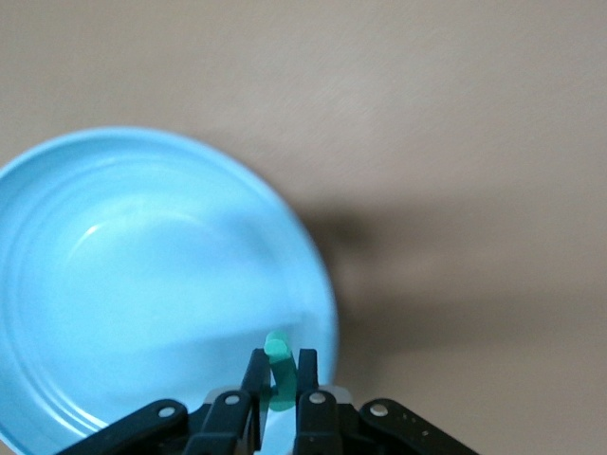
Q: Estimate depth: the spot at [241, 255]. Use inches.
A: 7.5
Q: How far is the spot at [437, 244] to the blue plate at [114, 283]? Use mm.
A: 175
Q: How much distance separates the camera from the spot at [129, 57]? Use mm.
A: 184
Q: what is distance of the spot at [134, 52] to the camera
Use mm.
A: 184
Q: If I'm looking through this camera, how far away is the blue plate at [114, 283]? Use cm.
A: 20.0
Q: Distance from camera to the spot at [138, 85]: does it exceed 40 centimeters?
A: nope
